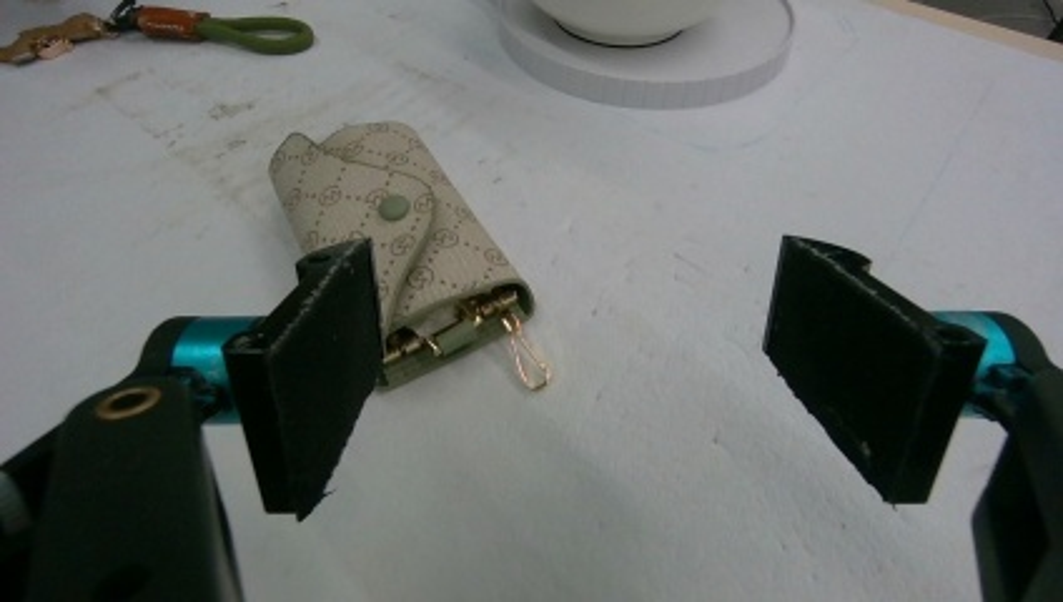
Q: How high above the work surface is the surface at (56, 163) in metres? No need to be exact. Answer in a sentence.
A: Relative to the work surface, the height of the surface at (56, 163) is 0.00 meters.
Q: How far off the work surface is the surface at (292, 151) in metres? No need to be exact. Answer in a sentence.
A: Measured up from the work surface, the surface at (292, 151) is at 0.03 meters.
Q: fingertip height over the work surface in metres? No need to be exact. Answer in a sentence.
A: To bring its tips level with the work surface, the hand must descend 0.06 meters.
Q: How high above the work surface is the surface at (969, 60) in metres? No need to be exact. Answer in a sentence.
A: Relative to the work surface, the height of the surface at (969, 60) is 0.00 meters.
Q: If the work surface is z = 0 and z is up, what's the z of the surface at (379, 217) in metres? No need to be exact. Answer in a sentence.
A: The surface at (379, 217) is 0.03 meters above the work surface.
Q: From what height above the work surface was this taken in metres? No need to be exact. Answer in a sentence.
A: The camera is 0.16 meters above the work surface.
